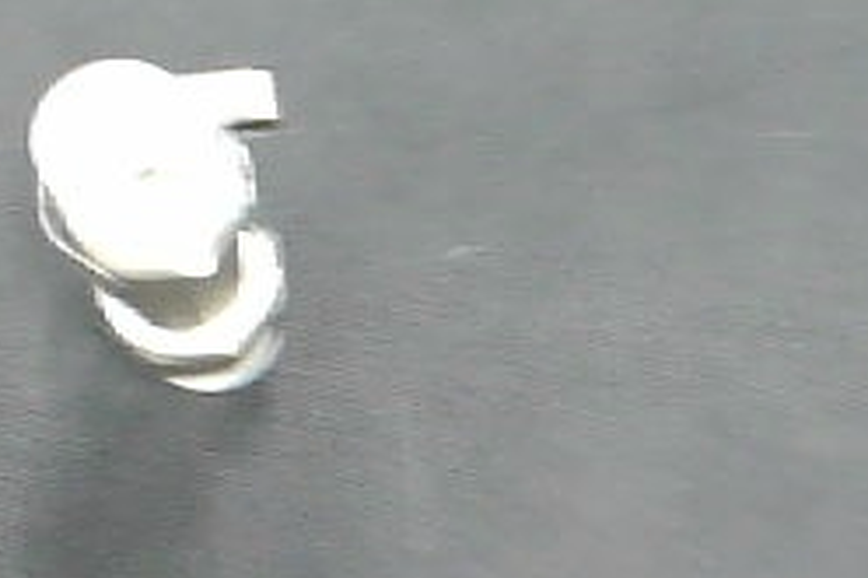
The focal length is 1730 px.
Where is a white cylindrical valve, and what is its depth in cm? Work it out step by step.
Position in the image: (138, 152)
Edge pixels: (43, 230), (253, 222)
Span in pixels = √((253 − 43)² + (230 − 222)²) = 210 px
Actual span ≈ 4.2 cm
Depth = focal length × actual span / span in pixels = 1730 × 4.2 / 210 = 34.6 cm
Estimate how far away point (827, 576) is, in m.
0.39
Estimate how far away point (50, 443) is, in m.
0.40
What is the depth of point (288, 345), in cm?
41.0
